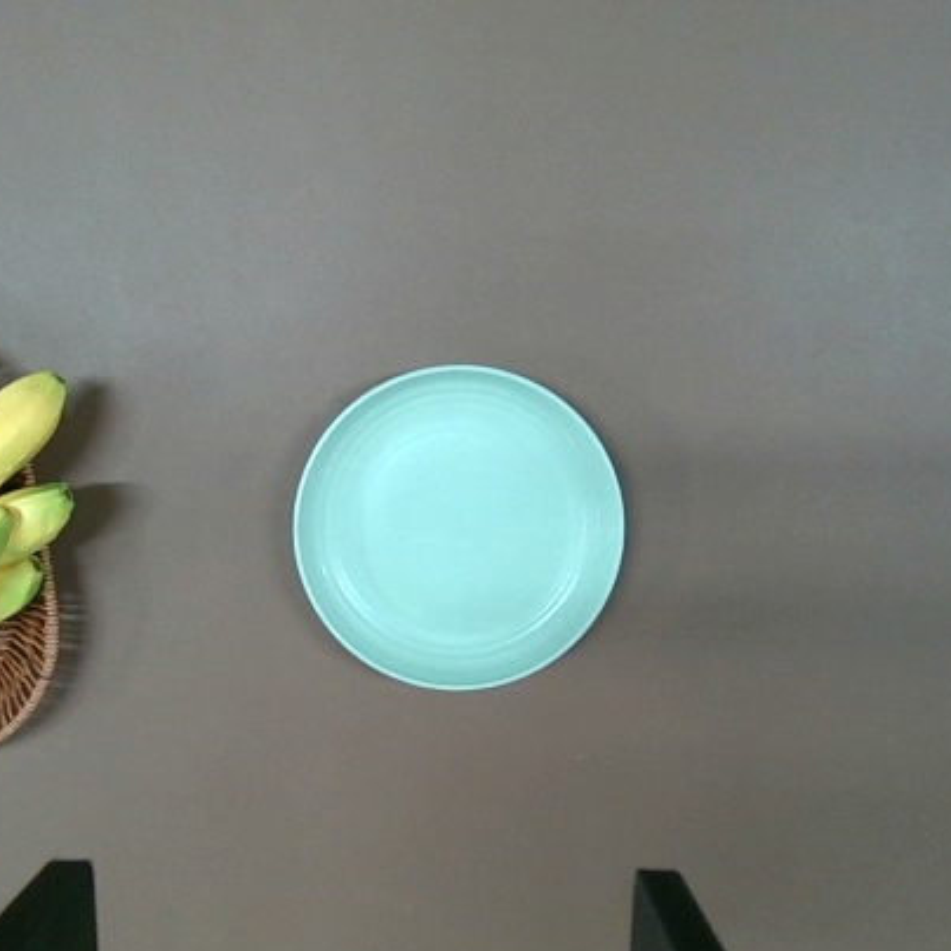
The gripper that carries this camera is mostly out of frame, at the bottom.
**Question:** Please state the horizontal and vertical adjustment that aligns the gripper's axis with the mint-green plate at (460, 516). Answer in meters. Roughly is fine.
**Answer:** right: 0.03 / up: 0.06

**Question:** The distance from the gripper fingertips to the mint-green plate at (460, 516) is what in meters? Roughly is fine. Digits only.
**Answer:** 0.42

